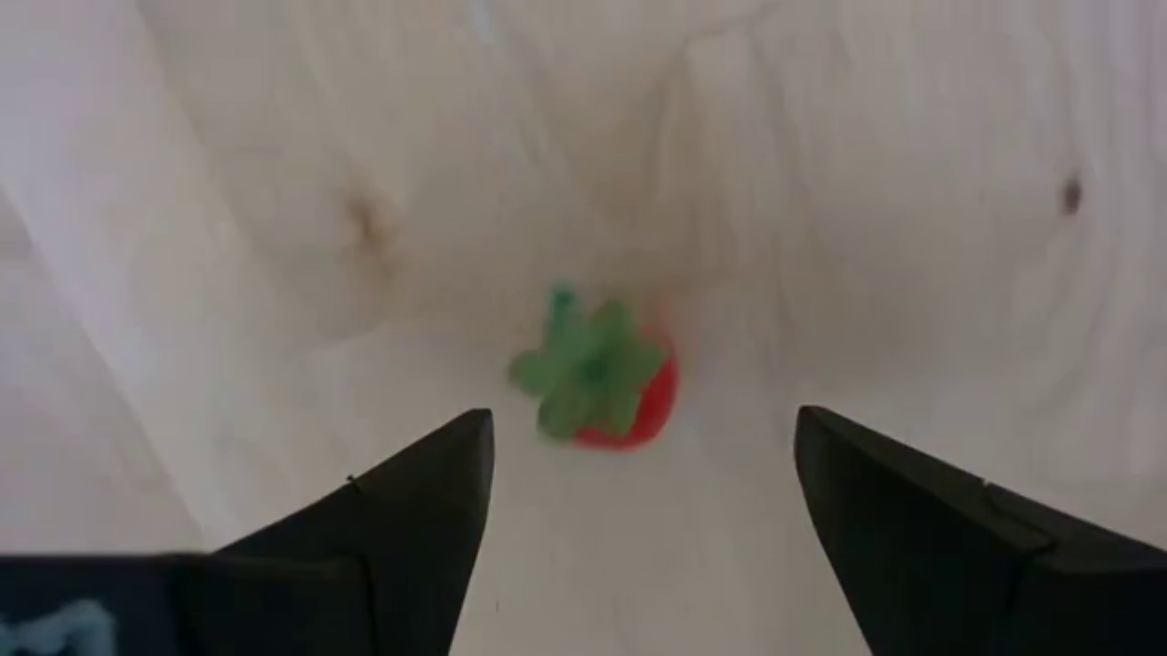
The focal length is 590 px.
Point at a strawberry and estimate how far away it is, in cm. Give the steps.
Location: (606, 379)
Edges: (543, 344), (666, 416)
Size in pixels = sqrt((666 - 543)^2 + (416 - 344)^2) = 143 px
True size: about 3.0 cm
Depth = focal length * true size / size in pixels = 590 * 3.0 / 143 = 12.4 cm
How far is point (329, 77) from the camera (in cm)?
11.0
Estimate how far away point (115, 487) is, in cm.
14.6
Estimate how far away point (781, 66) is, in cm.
10.3
